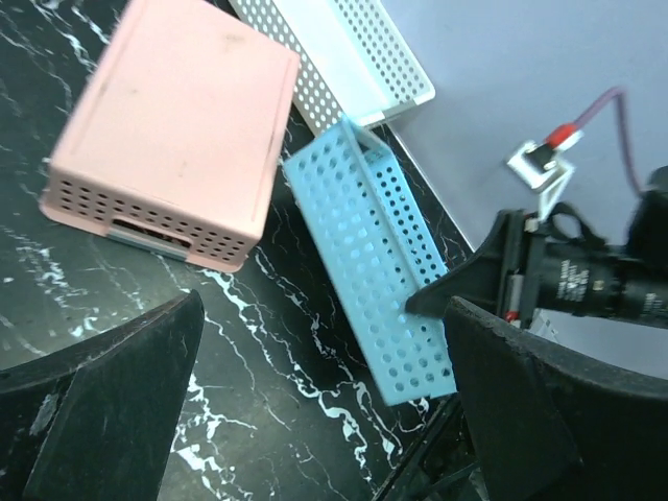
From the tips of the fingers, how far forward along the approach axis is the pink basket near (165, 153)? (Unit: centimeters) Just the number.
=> 23.4
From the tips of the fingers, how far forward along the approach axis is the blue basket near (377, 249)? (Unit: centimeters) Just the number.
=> 16.5
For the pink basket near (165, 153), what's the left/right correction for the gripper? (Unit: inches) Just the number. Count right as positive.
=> -5.9
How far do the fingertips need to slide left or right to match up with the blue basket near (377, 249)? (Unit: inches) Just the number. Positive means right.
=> 1.9
